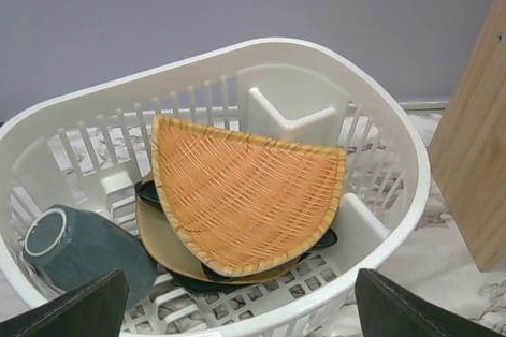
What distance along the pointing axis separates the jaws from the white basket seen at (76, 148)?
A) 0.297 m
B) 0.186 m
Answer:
A
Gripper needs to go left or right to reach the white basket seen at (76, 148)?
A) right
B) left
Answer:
B
